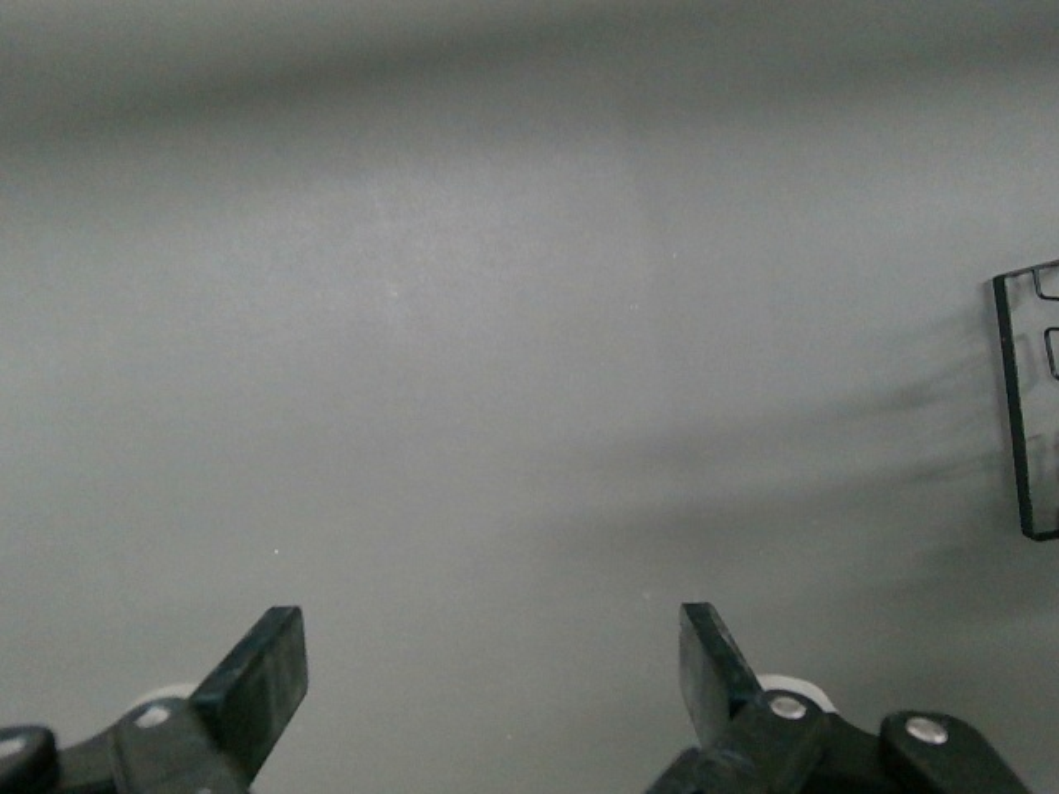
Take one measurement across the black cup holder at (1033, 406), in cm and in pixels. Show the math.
Actual span: about 22.3 cm
Edge pixels: (1025, 268), (1025, 533)
Span in the image = 533 - 268 = 265 px
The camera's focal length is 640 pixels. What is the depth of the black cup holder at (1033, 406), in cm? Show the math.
Depth = focal length * actual span / span in the image = 640 * 22.3 / 265 = 53.9 cm
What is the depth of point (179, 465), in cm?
56.2
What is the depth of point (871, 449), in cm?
54.0
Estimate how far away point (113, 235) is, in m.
0.54
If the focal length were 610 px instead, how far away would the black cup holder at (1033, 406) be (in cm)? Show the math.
Depth = focal length * actual span / span in the image = 610 * 22.3 / 265 = 51.3 cm
